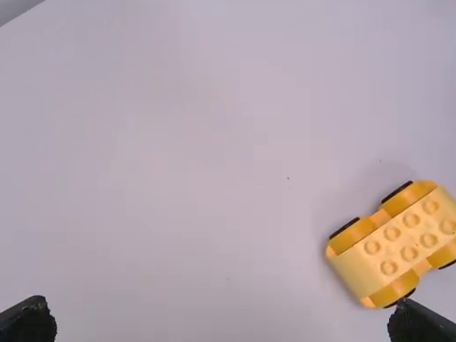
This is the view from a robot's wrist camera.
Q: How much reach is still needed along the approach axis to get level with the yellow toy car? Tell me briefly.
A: Looks like 4.7 inches.
